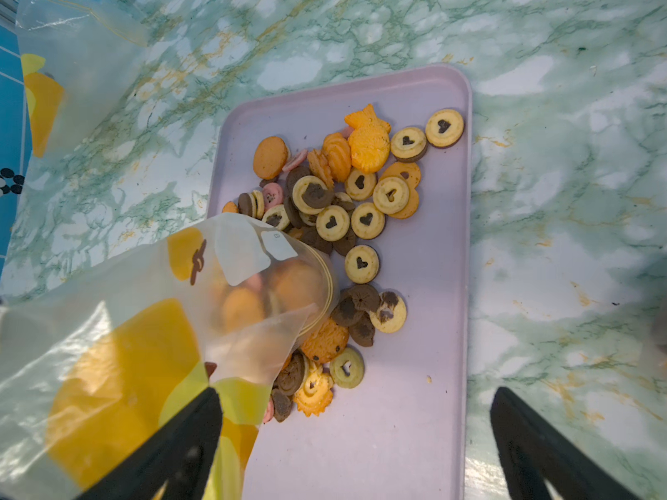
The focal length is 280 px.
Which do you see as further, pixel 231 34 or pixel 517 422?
pixel 231 34

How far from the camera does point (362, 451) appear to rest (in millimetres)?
219

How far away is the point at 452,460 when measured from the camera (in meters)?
0.193

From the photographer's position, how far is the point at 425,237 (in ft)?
0.744

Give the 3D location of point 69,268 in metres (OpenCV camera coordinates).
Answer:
(-0.376, 0.025, 0.421)

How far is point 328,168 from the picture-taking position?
0.240 m

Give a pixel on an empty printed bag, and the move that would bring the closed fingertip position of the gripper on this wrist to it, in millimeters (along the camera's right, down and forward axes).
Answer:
[63,78], offset (-361, -260, 288)

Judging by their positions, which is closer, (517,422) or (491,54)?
(517,422)

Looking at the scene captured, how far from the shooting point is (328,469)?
22.7 centimetres

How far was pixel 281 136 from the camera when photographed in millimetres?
305

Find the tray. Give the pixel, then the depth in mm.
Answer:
(409, 432), 208 mm

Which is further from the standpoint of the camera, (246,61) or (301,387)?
(246,61)

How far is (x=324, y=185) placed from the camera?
0.805 ft

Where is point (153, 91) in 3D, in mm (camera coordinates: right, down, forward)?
(-262, -217, 418)

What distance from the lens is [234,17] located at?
37.7 cm

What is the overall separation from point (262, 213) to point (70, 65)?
1.164 ft

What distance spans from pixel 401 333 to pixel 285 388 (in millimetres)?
103

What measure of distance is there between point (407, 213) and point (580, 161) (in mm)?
130

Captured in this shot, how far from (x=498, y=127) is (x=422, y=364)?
18.9cm
